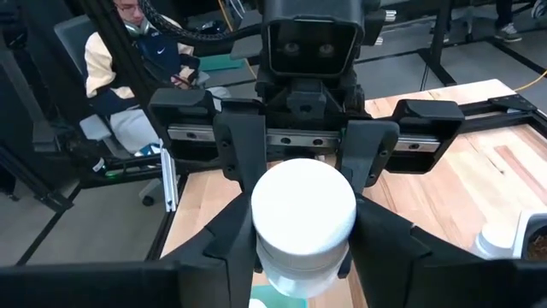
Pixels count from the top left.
seated person position in the image - (102, 65)
